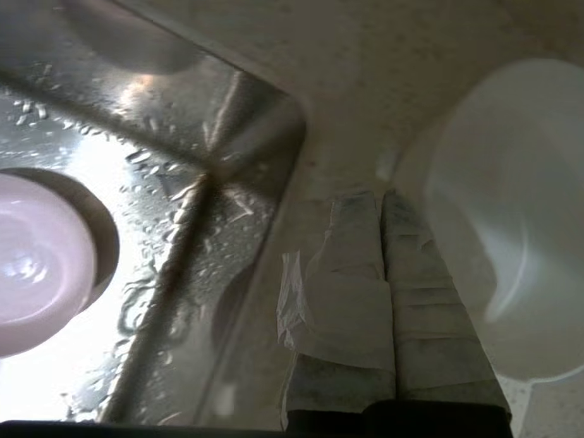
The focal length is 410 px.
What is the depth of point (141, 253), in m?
0.336
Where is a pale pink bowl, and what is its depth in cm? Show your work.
Position in the image: (7, 265)
Edge pixels: (14, 176), (14, 354)
Apparent span = 354 - 176 = 178 px
Actual span ≈ 13.2 cm
Distance = focal length * actual span / apparent span = 410 * 13.2 / 178 = 30.4 cm
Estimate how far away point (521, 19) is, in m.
0.216
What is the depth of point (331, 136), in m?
0.179
